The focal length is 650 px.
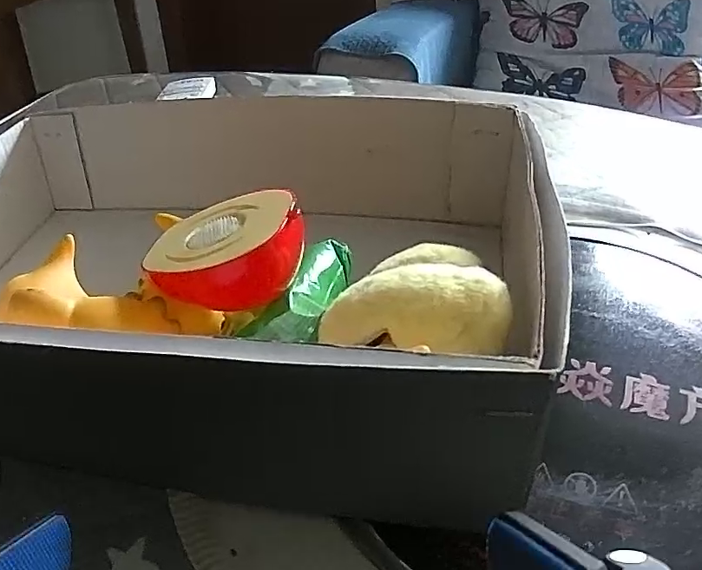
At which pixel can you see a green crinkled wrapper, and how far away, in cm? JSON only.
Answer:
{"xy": [305, 298], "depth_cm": 22.2}

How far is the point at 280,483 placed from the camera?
19.0cm

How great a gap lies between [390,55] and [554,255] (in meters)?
1.095

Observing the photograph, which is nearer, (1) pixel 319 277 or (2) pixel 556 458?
(2) pixel 556 458

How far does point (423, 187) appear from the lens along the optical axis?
12.93 inches

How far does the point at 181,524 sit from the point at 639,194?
1.089ft

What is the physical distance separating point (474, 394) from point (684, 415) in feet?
0.433

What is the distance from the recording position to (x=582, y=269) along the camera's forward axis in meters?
0.316

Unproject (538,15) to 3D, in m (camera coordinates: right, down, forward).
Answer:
(0.460, -0.654, 1.415)

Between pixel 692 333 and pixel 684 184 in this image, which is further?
pixel 684 184

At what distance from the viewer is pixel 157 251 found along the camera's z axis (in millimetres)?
225

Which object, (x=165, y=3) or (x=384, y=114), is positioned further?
(x=165, y=3)

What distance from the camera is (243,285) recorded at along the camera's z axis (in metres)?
0.207

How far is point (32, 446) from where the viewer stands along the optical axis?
206 mm

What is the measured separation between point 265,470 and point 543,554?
10.3 centimetres

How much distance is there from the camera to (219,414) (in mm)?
173

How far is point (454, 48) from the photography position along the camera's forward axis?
140.6 cm

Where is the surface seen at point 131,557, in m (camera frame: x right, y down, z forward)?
(-0.069, 0.087, 0.184)
